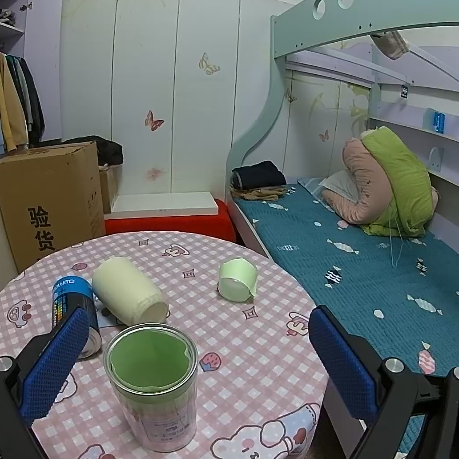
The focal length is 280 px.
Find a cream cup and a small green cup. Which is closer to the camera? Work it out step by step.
Cream cup: pixel (130, 291), depth ≈ 34.9 cm
Small green cup: pixel (238, 279), depth ≈ 40.8 cm
Depths: 34.9 < 40.8
Closer: cream cup
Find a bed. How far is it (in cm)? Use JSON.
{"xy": [397, 298], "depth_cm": 79.6}
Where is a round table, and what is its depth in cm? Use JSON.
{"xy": [241, 369], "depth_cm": 31.1}
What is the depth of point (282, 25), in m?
1.246
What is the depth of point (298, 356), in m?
0.323
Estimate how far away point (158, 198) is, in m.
1.763
